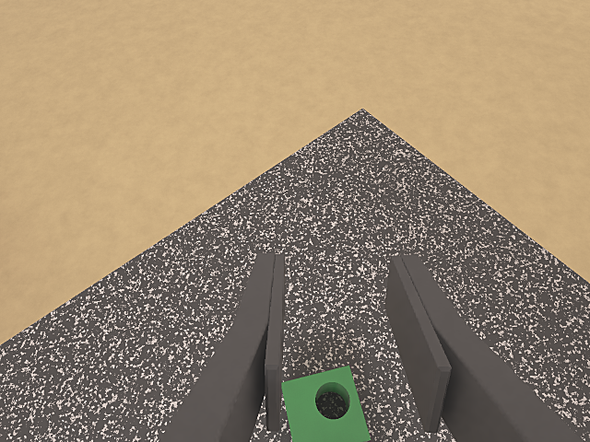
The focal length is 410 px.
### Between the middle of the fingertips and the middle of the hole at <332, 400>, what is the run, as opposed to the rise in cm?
1.3 cm

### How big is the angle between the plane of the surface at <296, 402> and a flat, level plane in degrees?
0°

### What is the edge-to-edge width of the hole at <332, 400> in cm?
2.9 cm

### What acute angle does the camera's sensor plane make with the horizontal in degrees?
31°

